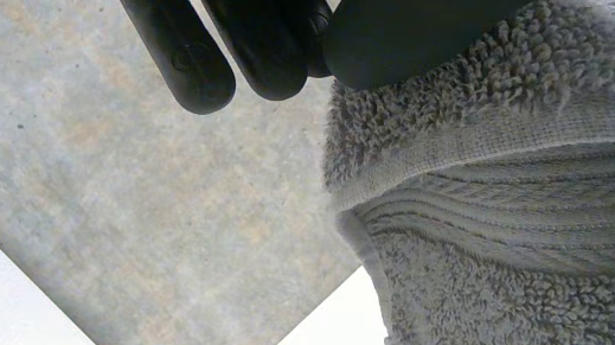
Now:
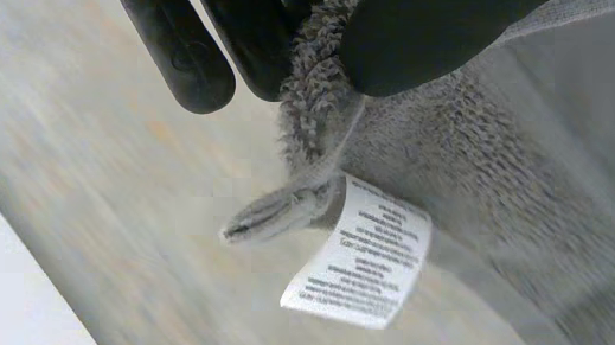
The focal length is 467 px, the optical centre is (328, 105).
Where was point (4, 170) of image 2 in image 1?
out of view
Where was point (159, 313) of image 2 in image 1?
[18, 178]
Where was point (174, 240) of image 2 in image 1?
[31, 113]
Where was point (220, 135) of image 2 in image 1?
[77, 18]
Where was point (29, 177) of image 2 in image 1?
out of view
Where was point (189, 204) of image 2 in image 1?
[45, 81]
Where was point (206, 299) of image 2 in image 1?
[64, 166]
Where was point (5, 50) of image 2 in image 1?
out of view
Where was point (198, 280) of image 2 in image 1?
[56, 150]
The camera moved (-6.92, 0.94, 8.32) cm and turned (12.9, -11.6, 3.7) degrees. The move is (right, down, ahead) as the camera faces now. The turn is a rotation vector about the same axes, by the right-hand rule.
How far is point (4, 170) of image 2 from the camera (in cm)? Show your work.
In image 1: out of view, so can't triangulate
Depth ≈ 61.0 cm
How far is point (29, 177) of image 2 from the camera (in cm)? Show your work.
In image 1: out of view, so can't triangulate
Depth ≈ 60.7 cm
